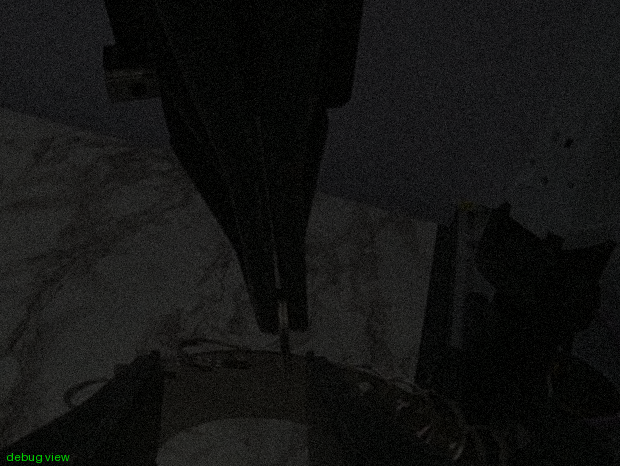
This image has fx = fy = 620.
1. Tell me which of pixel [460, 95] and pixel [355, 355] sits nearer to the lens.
pixel [355, 355]
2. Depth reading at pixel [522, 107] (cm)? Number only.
74
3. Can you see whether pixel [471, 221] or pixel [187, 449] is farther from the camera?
pixel [471, 221]
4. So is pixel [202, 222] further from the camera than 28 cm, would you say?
Yep.
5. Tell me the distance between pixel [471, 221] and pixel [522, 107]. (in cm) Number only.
14
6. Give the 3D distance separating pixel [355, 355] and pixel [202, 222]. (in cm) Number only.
24
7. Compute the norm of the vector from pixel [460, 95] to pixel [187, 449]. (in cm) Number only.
52
